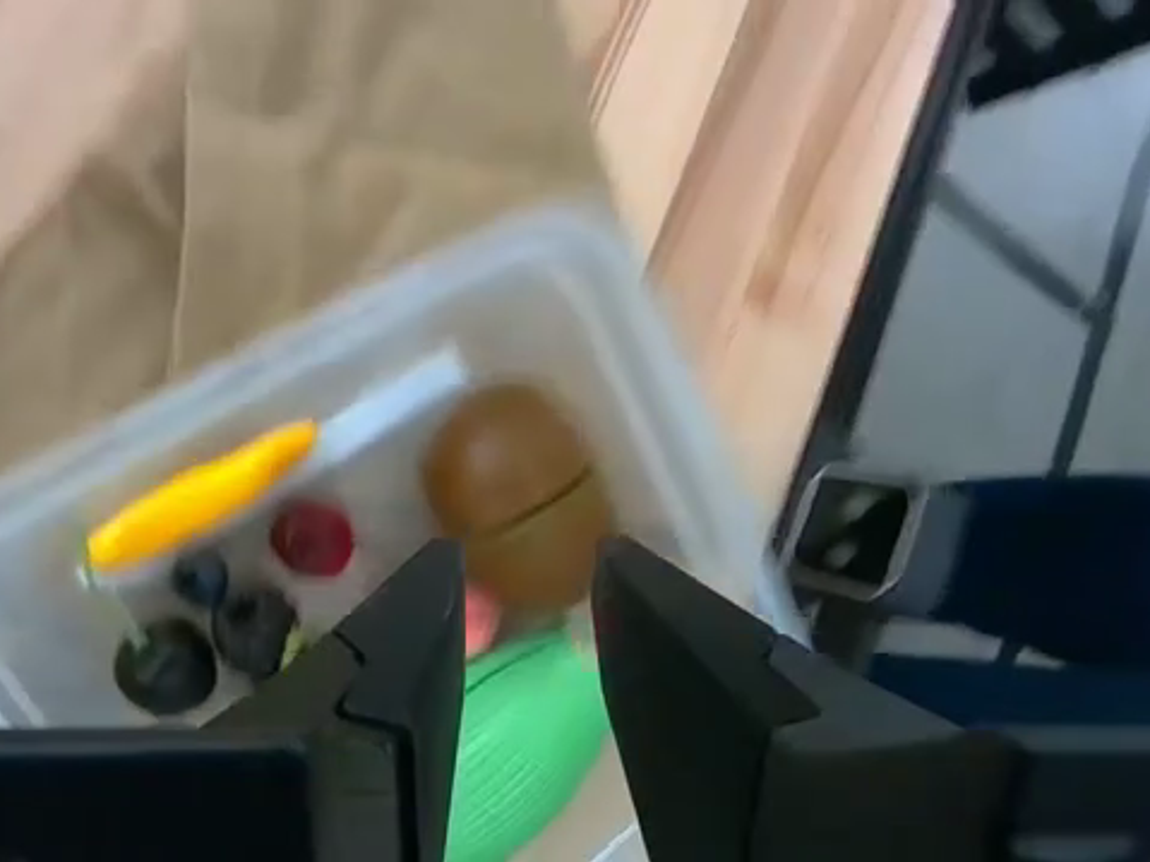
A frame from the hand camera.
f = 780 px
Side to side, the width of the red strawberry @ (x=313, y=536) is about 0.024 meters.
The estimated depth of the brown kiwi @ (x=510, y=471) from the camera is 0.206 meters.
